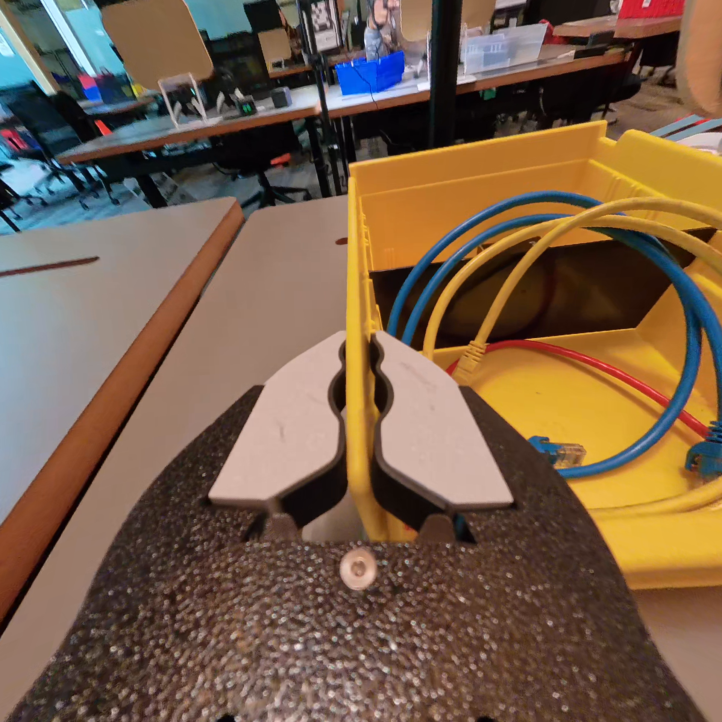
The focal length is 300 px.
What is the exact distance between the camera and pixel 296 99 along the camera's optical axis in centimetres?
143.1

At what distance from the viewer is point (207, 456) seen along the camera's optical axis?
72 millimetres

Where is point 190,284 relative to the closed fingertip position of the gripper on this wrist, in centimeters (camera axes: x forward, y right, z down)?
(20.8, -19.7, -7.7)

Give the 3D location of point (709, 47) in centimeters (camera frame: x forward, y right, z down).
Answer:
(24.5, 28.2, -25.4)

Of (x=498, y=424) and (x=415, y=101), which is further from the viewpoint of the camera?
(x=415, y=101)

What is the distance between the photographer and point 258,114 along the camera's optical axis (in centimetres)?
130.5

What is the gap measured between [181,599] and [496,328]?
0.752ft

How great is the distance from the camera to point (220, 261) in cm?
41.7

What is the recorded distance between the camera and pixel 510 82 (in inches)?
47.08

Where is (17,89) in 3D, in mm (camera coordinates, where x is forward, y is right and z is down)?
(2663, -3016, -2385)

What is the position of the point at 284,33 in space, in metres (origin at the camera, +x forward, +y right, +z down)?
(2.793, -0.709, -3.018)

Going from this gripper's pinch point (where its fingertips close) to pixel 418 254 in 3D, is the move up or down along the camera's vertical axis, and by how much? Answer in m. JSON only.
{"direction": "up", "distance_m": 0.099}

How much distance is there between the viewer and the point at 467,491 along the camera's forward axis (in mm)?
65

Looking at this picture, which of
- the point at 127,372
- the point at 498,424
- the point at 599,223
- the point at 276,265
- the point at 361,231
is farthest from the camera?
the point at 276,265

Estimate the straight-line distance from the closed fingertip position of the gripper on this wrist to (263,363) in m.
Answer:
0.15

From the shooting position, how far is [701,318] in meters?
0.15

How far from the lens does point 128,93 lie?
12.282 feet

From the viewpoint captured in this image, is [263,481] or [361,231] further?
[361,231]

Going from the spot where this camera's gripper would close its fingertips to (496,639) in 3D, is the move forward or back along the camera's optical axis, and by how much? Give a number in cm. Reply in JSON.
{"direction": "back", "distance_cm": 10.1}

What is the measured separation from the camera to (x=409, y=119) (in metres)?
1.36

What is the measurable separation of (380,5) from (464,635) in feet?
6.73

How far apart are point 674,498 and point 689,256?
14.0cm

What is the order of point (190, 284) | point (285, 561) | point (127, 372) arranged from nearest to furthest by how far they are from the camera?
1. point (285, 561)
2. point (127, 372)
3. point (190, 284)

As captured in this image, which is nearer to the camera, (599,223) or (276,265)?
(599,223)

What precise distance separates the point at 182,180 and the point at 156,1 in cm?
274.3

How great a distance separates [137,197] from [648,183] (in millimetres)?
4281

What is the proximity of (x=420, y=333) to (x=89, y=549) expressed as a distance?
24.6 cm
